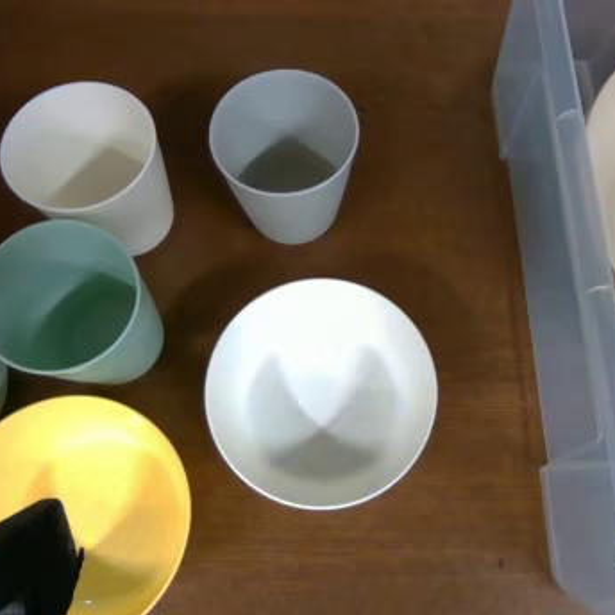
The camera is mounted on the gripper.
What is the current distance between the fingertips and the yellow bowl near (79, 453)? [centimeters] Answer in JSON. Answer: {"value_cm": 28.1}
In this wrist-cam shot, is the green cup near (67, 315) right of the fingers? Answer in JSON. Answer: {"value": false}
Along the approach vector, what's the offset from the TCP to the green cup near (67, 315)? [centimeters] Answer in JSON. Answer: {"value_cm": 23.5}
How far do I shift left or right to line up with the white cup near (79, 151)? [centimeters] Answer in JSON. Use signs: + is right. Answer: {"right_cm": -16.2}
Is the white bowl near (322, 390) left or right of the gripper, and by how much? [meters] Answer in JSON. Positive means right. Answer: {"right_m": -0.020}
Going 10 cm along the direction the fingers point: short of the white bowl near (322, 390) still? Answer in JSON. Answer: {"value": true}
